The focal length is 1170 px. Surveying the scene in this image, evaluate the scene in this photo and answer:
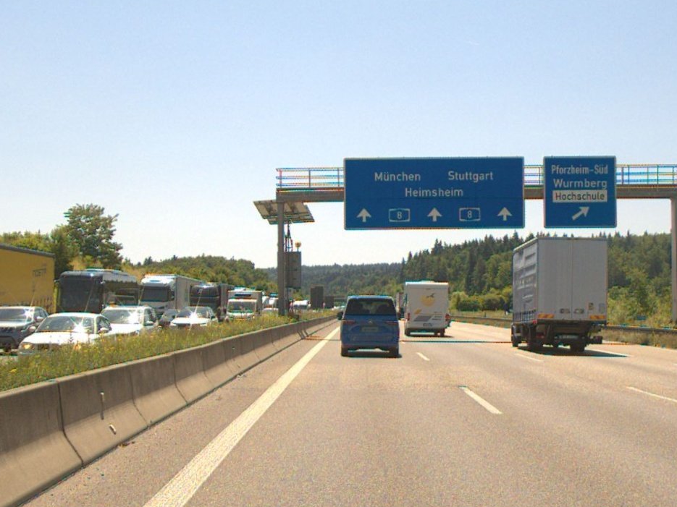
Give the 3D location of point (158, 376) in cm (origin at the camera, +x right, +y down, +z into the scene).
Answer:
(-252, 164, 1645)

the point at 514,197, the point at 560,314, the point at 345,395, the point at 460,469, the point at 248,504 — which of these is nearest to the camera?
the point at 248,504

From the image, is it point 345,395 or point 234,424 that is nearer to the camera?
point 234,424

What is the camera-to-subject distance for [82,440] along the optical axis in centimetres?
1131

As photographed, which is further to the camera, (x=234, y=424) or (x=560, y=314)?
(x=560, y=314)

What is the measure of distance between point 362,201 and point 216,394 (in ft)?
133

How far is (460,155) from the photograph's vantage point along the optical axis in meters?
60.1

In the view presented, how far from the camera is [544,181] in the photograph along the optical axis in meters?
60.0

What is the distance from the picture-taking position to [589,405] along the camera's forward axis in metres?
17.9

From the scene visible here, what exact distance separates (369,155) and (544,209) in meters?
9.35

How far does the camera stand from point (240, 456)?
1172cm

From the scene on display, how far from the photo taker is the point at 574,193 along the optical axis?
59942 millimetres

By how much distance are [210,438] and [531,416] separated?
4853 mm

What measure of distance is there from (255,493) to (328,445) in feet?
10.7

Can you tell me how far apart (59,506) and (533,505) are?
3.59 metres

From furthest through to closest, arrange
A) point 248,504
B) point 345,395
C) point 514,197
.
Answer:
point 514,197
point 345,395
point 248,504

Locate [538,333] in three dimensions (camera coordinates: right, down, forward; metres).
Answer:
(7.41, 2.84, 43.06)

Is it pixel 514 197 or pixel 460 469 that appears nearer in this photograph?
pixel 460 469

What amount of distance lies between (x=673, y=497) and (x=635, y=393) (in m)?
11.6

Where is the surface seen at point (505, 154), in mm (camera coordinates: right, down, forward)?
(8591, -4848, 60148)

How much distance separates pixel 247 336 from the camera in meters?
30.0

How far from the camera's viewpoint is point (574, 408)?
17178mm

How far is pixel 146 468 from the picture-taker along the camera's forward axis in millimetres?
10831
